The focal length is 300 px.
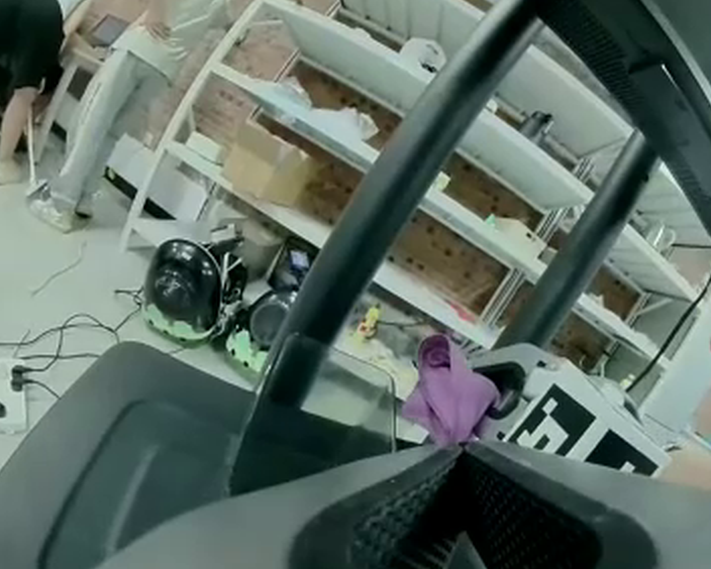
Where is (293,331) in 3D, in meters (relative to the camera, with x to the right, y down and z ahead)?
(-0.053, 0.040, 0.268)

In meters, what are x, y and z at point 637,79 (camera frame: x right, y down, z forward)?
(0.191, -0.159, 0.135)

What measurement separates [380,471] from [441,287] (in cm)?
195.0

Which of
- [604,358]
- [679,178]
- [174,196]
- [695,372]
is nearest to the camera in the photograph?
[679,178]

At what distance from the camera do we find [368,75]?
5.135 ft

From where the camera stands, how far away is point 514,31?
7.70 inches

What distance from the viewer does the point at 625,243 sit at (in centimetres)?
120.2

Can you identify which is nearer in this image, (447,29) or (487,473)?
(487,473)

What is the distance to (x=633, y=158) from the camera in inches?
9.07

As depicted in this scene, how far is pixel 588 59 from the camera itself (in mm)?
164

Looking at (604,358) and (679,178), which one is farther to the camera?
(604,358)

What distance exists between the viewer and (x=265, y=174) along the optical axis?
125.4cm

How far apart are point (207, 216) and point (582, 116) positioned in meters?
2.429

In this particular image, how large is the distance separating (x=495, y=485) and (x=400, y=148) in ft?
0.750

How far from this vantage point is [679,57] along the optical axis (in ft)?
0.318

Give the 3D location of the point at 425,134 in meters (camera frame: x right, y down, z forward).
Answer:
(0.049, -0.119, 0.222)

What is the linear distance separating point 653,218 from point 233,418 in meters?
2.471

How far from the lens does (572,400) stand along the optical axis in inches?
5.16

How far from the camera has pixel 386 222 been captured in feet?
0.789

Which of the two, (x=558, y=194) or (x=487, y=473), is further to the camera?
(x=558, y=194)

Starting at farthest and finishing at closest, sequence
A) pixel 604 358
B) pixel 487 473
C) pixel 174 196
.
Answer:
pixel 174 196, pixel 604 358, pixel 487 473

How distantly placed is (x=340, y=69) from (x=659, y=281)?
7.910 feet

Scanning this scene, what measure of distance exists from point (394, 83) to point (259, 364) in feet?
4.841
